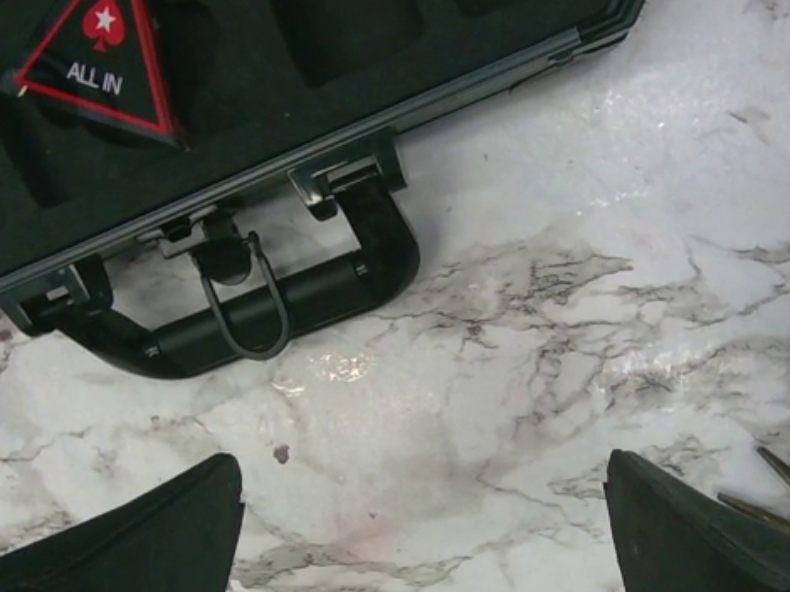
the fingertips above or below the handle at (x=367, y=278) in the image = below
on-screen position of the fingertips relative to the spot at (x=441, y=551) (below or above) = above
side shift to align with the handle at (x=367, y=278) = left by 0.024 m
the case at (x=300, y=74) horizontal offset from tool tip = left by 0.040 m
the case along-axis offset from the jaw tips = 0.122 m
